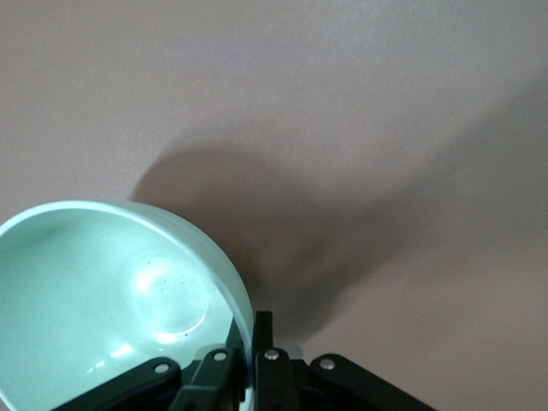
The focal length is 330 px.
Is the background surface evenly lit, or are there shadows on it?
Shadows on it
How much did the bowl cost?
I can't tell the bowl's price from a photo.
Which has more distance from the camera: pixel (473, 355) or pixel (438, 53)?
Pixel (473, 355).
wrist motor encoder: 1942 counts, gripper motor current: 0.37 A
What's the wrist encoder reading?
The wrist motor encoder reads 1942 counts.
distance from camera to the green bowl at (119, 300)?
7.1 in.
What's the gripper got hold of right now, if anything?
The rim of a pale green bowl
